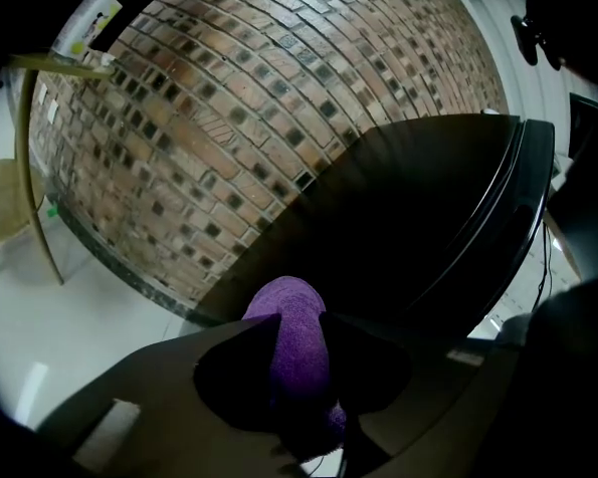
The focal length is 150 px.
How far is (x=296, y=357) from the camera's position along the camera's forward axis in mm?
77

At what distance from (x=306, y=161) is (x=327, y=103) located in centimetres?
16.9

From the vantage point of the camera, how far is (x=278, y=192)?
41.4cm

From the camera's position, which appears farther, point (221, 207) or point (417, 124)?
point (221, 207)

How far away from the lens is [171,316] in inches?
20.59

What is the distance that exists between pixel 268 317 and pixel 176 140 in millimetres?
482

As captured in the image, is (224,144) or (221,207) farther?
(221,207)

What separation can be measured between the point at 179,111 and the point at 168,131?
0.194ft

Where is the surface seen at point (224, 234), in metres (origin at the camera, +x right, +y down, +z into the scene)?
(-0.233, -0.013, 0.445)

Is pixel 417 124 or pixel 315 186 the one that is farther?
pixel 315 186

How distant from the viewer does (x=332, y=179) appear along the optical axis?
0.331 meters

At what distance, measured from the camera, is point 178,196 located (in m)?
0.362

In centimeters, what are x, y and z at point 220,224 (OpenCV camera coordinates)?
(-23.9, -4.4, 42.8)

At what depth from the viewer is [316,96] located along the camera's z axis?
0.302 metres

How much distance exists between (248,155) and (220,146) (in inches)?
3.10

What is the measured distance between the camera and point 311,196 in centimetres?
36.0

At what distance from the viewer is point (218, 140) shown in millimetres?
317

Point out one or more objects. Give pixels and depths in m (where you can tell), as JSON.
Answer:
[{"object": "red-brown brick wall", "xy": [251, 107], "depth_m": 0.294}, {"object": "glossy black box-shaped mini fridge", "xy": [423, 208]}, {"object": "folded purple terry cloth", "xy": [294, 363]}]
